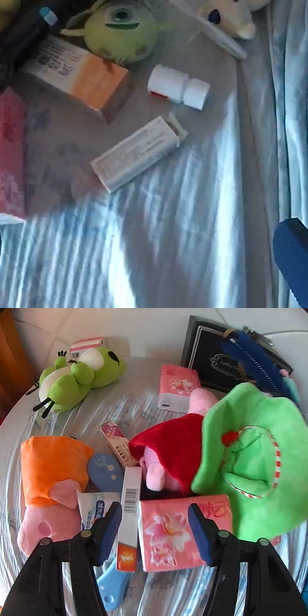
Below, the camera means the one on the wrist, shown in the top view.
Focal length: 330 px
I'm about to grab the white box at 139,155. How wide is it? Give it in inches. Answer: Probably around 1.2 inches.
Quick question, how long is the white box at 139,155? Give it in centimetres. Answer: Roughly 8.1 centimetres at its longest.
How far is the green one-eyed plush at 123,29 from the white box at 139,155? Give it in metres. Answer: Around 0.106 metres.
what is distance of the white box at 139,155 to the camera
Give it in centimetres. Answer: Looks like 26.2 centimetres.
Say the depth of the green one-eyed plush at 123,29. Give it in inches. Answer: Estimated at 10.7 inches.
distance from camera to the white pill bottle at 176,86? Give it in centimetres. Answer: Its depth is about 27.6 centimetres.
